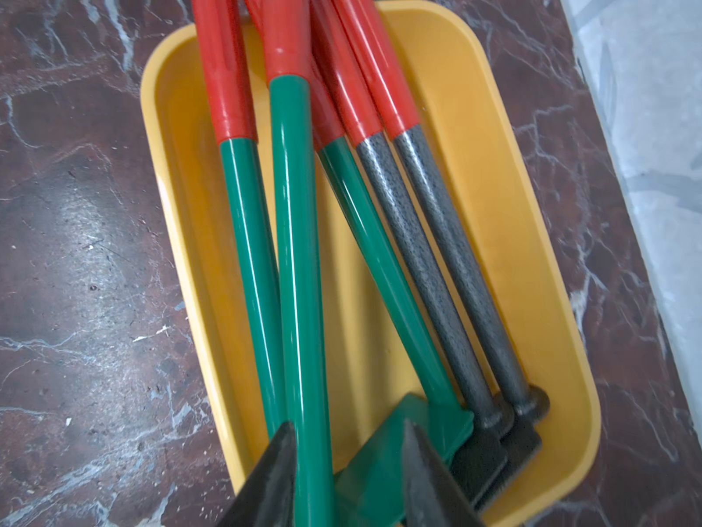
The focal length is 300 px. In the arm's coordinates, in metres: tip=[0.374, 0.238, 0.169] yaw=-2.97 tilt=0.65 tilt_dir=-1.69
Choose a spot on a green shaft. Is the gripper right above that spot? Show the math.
Green shaft: at (338, 160)
Going straight down, the gripper lands at: (325, 390)
Offset right in the picture ≈ 0.009 m
Offset up in the picture ≈ 0.129 m
Picture right, in the arm's axes = (cos(yaw), sin(yaw)) = (cos(-2.97), sin(-2.97)) = (-0.985, -0.171)
Picture up, in the arm's axes = (-sin(yaw), cos(yaw)) = (0.171, -0.985)
Move = offset right × picture right + offset up × picture up = 0.009 × (-0.985, -0.171) + 0.129 × (0.171, -0.985) = (0.013, -0.129) m
New position = tip + move = (0.374, 0.238) + (0.013, -0.129) = (0.387, 0.109) m
Length of the move = √(0.013² + (-0.129)²) = 0.130 m
Lined up (within 0.02 m)? 0.130 ≥ 0.02, so no
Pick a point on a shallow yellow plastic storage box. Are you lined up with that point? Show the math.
Shallow yellow plastic storage box: at (452, 83)
Going straight down, the gripper lands at: (325, 390)
Offset right in the picture ≈ 0.115 m
Offset up in the picture ≈ 0.223 m
Picture right, in the arm's axes = (cos(yaw), sin(yaw)) = (cos(-2.97), sin(-2.97)) = (-0.985, -0.171)
Picture up, in the arm's axes = (-sin(yaw), cos(yaw)) = (0.171, -0.985)
Move = offset right × picture right + offset up × picture up = 0.115 × (-0.985, -0.171) + 0.223 × (0.171, -0.985) = (-0.075, -0.239) m
New position = tip + move = (0.374, 0.238) + (-0.075, -0.239) = (0.299, -0.001) m
Length of the move = √((-0.075)² + (-0.239)²) = 0.250 m
Lined up (within 0.02 m)? 0.250 ≥ 0.02, so no
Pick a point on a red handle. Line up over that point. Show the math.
Red handle: at (221, 48)
Going straight down, the gripper lands at: (325, 390)
Offset right in the picture ≈ -0.063 m
Offset up in the picture ≈ 0.176 m
Picture right, in the arm's axes = (cos(yaw), sin(yaw)) = (cos(-2.97), sin(-2.97)) = (-0.985, -0.171)
Picture up, in the arm's axes = (-sin(yaw), cos(yaw)) = (0.171, -0.985)
Move = offset right × picture right + offset up × picture up = -0.063 × (-0.985, -0.171) + 0.176 × (0.171, -0.985) = (0.092, -0.163) m
New position = tip + move = (0.374, 0.238) + (0.092, -0.163) = (0.466, 0.075) m
Length of the move = √(0.092² + (-0.163)²) = 0.187 m
Lined up before the move (within 0.02 m)? 0.187 ≥ 0.02, so no
